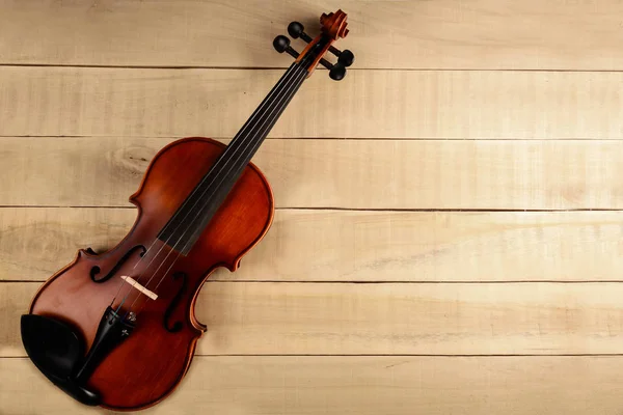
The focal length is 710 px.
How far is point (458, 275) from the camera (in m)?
0.982
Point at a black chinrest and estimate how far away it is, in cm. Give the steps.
Location: (56, 354)
Edge pixels: (29, 314), (91, 405)
Size in the image = sqrt((91 - 29)**2 + (405 - 314)**2) = 110 px
Actual size ~ 13.5 cm
Distance = focal length * actual size / size in the image = 710 * 13.5 / 110 = 87.1 cm
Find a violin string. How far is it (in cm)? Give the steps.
Location: (261, 109)
Edge pixels: (117, 310), (296, 65)
Size in the image = sqrt((296 - 117)**2 + (310 - 65)**2) = 303 px
Actual size ~ 38.5 cm
Distance = focal length * actual size / size in the image = 710 * 38.5 / 303 = 90.2 cm
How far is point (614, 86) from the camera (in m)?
0.997
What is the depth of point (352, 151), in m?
0.982
